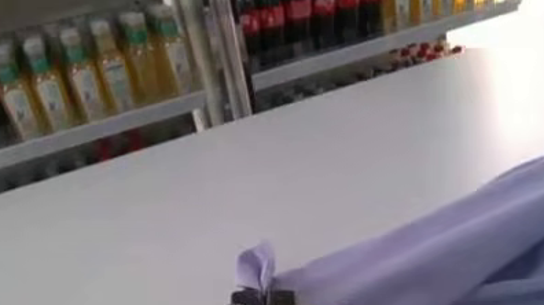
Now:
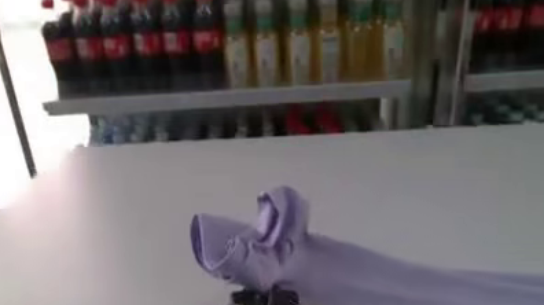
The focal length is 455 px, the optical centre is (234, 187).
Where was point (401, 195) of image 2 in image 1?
[175, 208]
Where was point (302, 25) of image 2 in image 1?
[82, 59]
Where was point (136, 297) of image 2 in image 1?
out of view
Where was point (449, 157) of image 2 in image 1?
[223, 154]
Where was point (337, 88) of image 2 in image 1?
[138, 114]
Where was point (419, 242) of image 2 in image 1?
[189, 254]
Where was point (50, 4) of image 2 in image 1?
out of view
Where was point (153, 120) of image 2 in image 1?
out of view
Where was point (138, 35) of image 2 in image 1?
out of view
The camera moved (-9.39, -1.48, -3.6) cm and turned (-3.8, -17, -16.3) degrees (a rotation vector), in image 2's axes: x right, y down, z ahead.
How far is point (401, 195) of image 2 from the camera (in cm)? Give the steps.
In image 1: (175, 208)
Lens distortion: small
Corrected for the turn = (175, 208) rotated by (3.8, 17, 16.3) degrees = (310, 180)
Shift in x = 310 - 401 = -91 px
Pixels from centre = 310 - 234 = 76 px
Depth = (focal length * move right - pixels from centre * move ahead) / shift = (455 * (-9.39) - 76 * (-3.6)) / (-91) = (-4272.45 - (-273.6)) / (-91) = -3998.85 / (-91) = 43.9 cm
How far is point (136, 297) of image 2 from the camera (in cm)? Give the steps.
In image 1: out of view, so can't triangulate
Depth ≈ 33.0 cm
